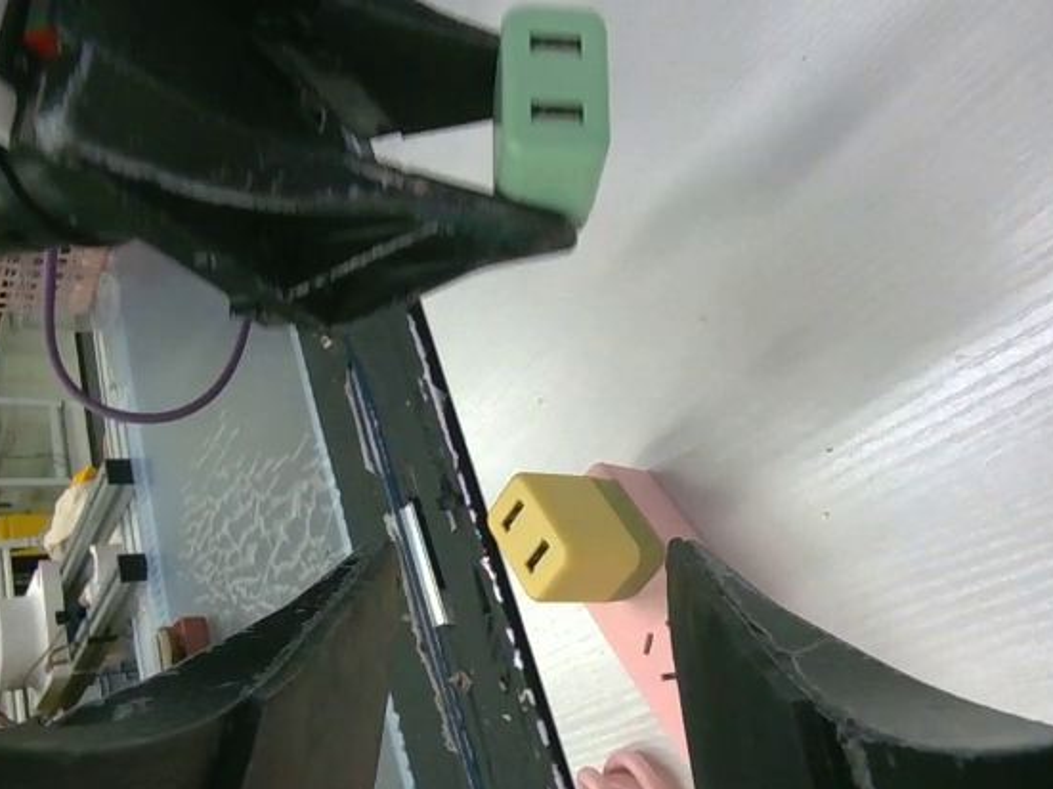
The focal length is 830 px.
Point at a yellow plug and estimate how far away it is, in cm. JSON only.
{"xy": [585, 553], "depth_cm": 25.6}
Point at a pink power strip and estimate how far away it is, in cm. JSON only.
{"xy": [629, 619], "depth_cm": 28.8}
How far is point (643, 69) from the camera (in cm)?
32.8
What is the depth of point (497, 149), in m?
0.197
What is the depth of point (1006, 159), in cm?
22.5
